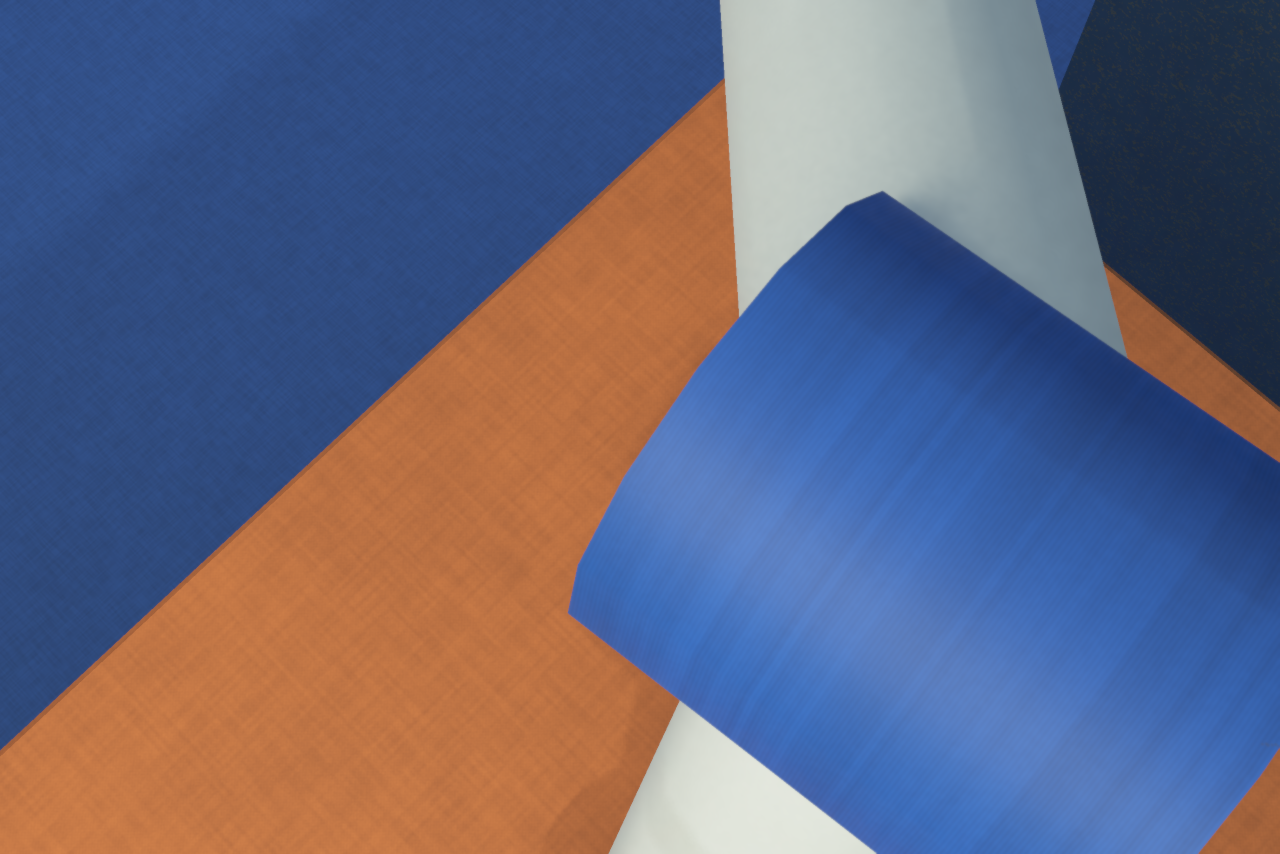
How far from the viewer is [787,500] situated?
0.506 ft

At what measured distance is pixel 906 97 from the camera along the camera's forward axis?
0.637 feet

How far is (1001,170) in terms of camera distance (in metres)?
0.188

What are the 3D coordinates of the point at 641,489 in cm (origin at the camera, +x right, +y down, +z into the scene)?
(0.0, 0.5, 15.8)

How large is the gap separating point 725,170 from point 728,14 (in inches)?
11.10

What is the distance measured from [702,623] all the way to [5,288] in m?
1.129

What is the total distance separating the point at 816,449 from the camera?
15.3cm

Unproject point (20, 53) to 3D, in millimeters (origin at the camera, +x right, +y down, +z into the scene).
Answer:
(-427, -258, 1256)

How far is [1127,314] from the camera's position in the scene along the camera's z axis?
49.8cm

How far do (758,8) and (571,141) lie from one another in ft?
3.344

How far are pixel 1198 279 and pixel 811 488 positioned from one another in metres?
0.884

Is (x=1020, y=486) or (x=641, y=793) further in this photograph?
(x=641, y=793)

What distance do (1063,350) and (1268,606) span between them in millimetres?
29

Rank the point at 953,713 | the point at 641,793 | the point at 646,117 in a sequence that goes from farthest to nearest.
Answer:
the point at 646,117, the point at 641,793, the point at 953,713

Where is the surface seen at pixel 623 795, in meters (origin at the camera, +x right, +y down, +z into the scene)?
(-0.004, 0.093, 0.459)

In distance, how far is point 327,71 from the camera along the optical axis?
124.7 cm

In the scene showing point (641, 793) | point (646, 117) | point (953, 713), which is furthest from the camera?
point (646, 117)

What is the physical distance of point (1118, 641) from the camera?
0.485ft

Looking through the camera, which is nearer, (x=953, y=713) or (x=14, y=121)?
(x=953, y=713)

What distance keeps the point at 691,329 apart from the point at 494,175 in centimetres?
74.4

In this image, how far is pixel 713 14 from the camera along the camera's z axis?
1256 millimetres

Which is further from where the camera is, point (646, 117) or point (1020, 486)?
point (646, 117)

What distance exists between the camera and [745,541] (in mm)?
155
